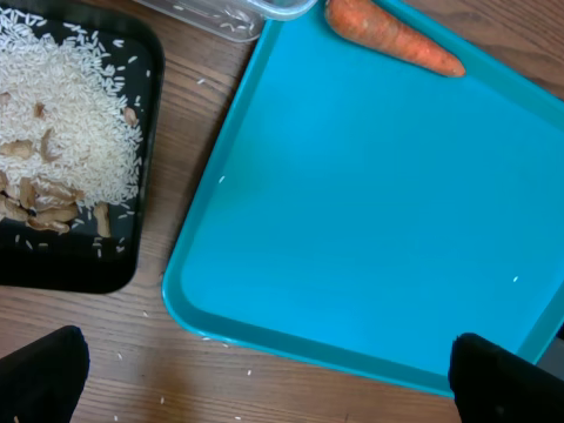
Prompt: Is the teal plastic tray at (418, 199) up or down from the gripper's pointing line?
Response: down

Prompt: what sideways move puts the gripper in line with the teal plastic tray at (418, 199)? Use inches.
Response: right 5.2 inches

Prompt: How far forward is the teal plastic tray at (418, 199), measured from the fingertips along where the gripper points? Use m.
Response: 0.240 metres

